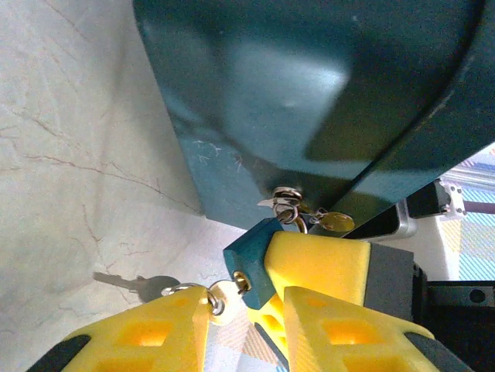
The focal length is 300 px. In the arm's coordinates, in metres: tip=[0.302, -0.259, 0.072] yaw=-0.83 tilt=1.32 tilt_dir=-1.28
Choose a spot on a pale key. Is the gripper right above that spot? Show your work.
Pale key: at (218, 301)
Where the gripper would land: (93, 258)
Offset right in the image ≈ 0.000 m
Offset up in the image ≈ -0.005 m
Image right, in the arm's axes = (cos(yaw), sin(yaw)) = (cos(-0.83), sin(-0.83)) = (0.675, -0.738)
Image up, in the arm's axes = (-sin(yaw), cos(yaw)) = (0.738, 0.675)
Move = offset right × image right + offset up × image up = 0.000 × (0.675, -0.738) + (-0.005) × (0.738, 0.675) = (-0.004, -0.003) m
Goal = tip + move = (0.302, -0.259) + (-0.004, -0.003) = (0.298, -0.262) m
Distance to move = √((-0.004)² + (-0.003)²) = 0.005 m
Lined up (within 0.02 m)? 0.005 < 0.02, so yes
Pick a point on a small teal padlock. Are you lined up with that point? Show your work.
Small teal padlock: at (249, 256)
Where the gripper would land: (93, 258)
Offset right in the image ≈ 0.016 m
Offset up in the image ≈ -0.003 m
Image right, in the arm's axes = (cos(yaw), sin(yaw)) = (cos(-0.83), sin(-0.83)) = (0.675, -0.738)
Image up, in the arm's axes = (-sin(yaw), cos(yaw)) = (0.738, 0.675)
Move = offset right × image right + offset up × image up = 0.016 × (0.675, -0.738) + (-0.003) × (0.738, 0.675) = (0.009, -0.014) m
Goal = tip + move = (0.302, -0.259) + (0.009, -0.014) = (0.311, -0.273) m
Distance to move = √(0.009² + (-0.014)²) = 0.017 m
Lined up (within 0.02 m)? 0.017 < 0.02, so yes
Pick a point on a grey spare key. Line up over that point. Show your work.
Grey spare key: at (132, 286)
Where the gripper would land: (93, 258)
Offset right in the image ≈ 0.005 m
Offset up in the image ≈ -0.036 m
Image right, in the arm's axes = (cos(yaw), sin(yaw)) = (cos(-0.83), sin(-0.83)) = (0.675, -0.738)
Image up, in the arm's axes = (-sin(yaw), cos(yaw)) = (0.738, 0.675)
Move = offset right × image right + offset up × image up = 0.005 × (0.675, -0.738) + (-0.036) × (0.738, 0.675) = (-0.023, -0.028) m
Goal = tip + move = (0.302, -0.259) + (-0.023, -0.028) = (0.279, -0.287) m
Distance to move = √((-0.023)² + (-0.028)²) = 0.036 m
Lined up before the move (within 0.02 m)? 0.036 ≥ 0.02, so no
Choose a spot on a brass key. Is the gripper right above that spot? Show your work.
Brass key: at (336, 222)
Where the gripper would land: (93, 258)
Offset right in the image ≈ 0.047 m
Offset up in the image ≈ -0.015 m (as if seen from straight overhead; perspective puts the point's pixel above the landing spot)
Image right, in the arm's axes = (cos(yaw), sin(yaw)) = (cos(-0.83), sin(-0.83)) = (0.675, -0.738)
Image up, in the arm's axes = (-sin(yaw), cos(yaw)) = (0.738, 0.675)
Move = offset right × image right + offset up × image up = 0.047 × (0.675, -0.738) + (-0.015) × (0.738, 0.675) = (0.021, -0.045) m
Goal = tip + move = (0.302, -0.259) + (0.021, -0.045) = (0.323, -0.304) m
Distance to move = √(0.021² + (-0.045)²) = 0.050 m
Lined up (within 0.02 m)? 0.050 ≥ 0.02, so no
